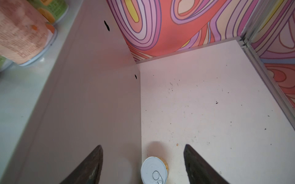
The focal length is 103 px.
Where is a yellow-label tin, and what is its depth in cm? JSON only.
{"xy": [153, 170], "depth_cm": 29.2}
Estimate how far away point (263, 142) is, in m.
0.29
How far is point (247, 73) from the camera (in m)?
0.38
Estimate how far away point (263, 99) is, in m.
0.33
